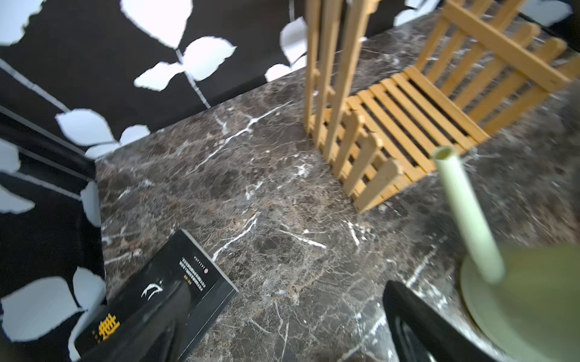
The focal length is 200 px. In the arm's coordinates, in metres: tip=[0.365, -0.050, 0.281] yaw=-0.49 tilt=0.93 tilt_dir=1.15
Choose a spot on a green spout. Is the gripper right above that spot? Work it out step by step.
Green spout: at (464, 213)
Going straight down, the gripper lands at: (299, 284)
Error right in the picture ≈ 0.177 m
Error up in the picture ≈ 0.064 m
Picture right, in the arm's axes = (cos(yaw), sin(yaw)) = (cos(-0.49), sin(-0.49)) = (0.882, -0.471)
Picture up, in the arm's axes = (-sin(yaw), cos(yaw)) = (0.471, 0.882)
Move = error right * picture right + error up * picture up = 0.177 * (0.882, -0.471) + 0.064 * (0.471, 0.882) = (0.186, -0.027) m
New position = tip + move = (0.365, -0.050) + (0.186, -0.027) = (0.551, -0.077) m
Length of the move = sqrt(0.186^2 + (-0.027)^2) = 0.188 m
Lined up (within 0.02 m)? 0.188 >= 0.02, so no
